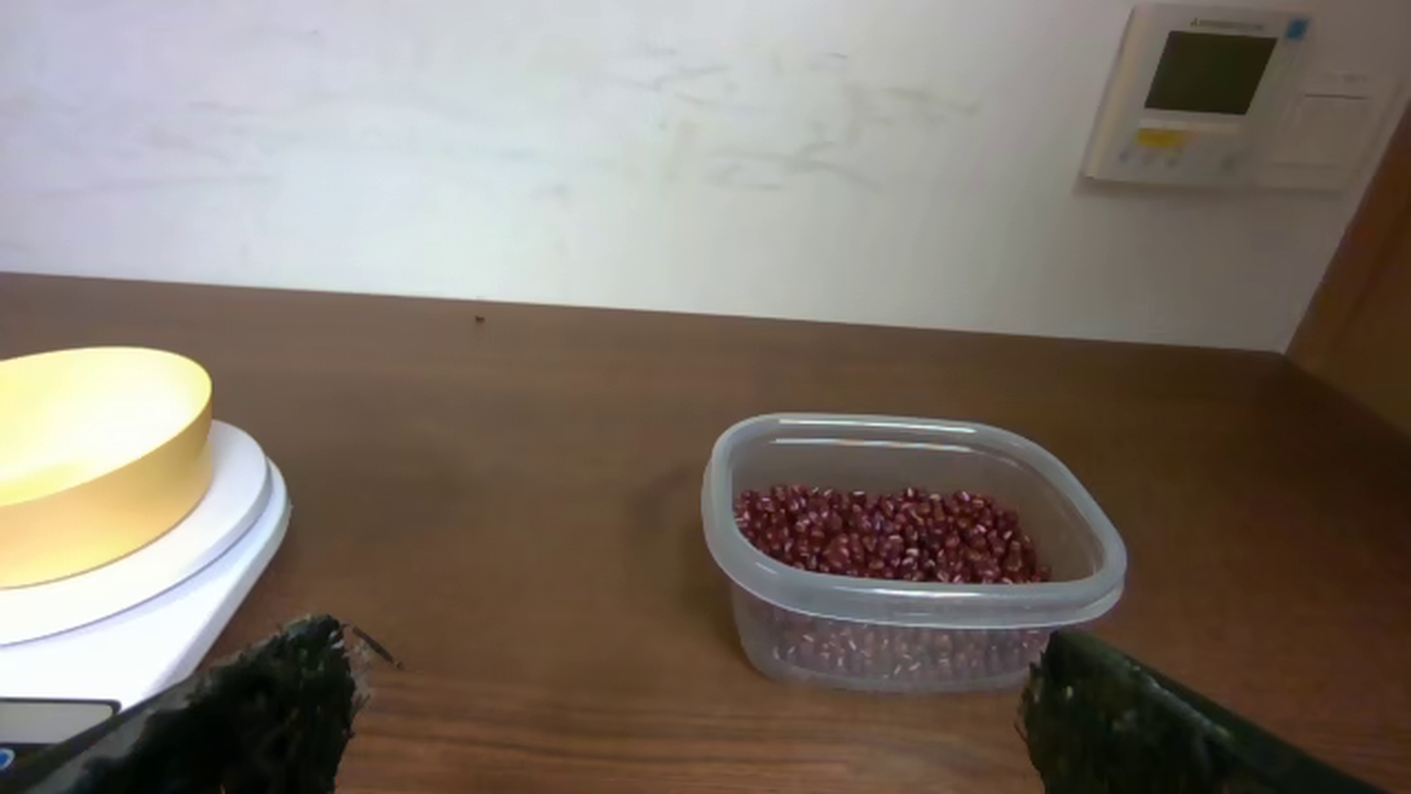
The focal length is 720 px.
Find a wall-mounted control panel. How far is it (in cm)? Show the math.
Pixel: (1229, 91)
Opposite edges: (1108, 90), (1288, 102)
Apparent span = √((1288 − 1108)² + (102 − 90)²) = 180 px
Physical span ≈ 13.7 cm
Distance from the camera = focal length × physical span / apparent span = 720 × 13.7 / 180 = 54.8 cm
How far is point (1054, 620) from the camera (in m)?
0.249
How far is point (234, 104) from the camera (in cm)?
53.9
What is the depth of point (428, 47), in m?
0.521
